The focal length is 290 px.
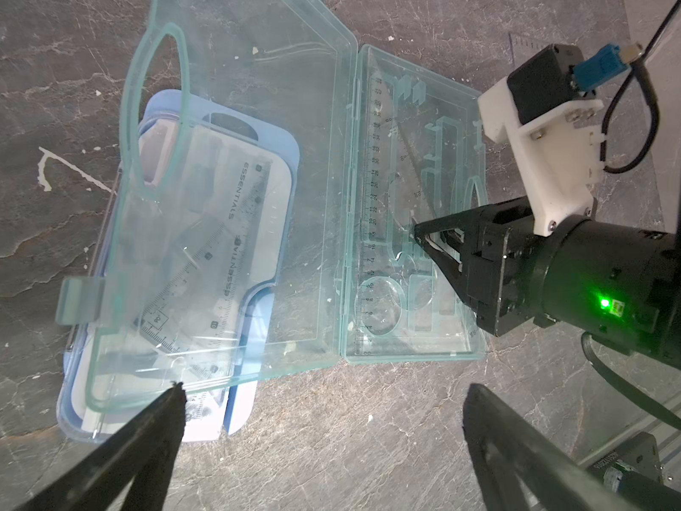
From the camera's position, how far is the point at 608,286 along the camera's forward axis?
5.59 inches

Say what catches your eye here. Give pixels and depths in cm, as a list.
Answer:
- ruler [373,222]: 25.3 cm
- blue box [244,411]: 18.8 cm

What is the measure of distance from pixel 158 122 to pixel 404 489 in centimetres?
32.1

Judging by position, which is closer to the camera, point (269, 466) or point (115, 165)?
point (115, 165)

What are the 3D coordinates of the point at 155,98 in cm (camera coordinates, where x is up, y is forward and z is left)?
(10.0, 18.3, 12.5)

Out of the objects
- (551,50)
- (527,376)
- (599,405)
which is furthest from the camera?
(599,405)

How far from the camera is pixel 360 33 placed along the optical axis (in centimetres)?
26.0

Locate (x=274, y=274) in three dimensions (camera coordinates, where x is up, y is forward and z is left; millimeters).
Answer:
(-12, 196, 46)

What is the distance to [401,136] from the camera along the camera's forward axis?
0.891 ft

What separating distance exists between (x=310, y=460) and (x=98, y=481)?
0.621 feet

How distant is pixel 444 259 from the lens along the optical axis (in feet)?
0.736

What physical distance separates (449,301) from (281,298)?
16.5 centimetres

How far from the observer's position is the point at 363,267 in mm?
246

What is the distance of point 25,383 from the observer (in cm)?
15.3

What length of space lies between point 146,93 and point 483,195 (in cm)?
31.6

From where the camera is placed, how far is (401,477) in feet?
0.819

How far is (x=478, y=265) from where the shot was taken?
17.4 centimetres

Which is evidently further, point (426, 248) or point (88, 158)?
point (426, 248)
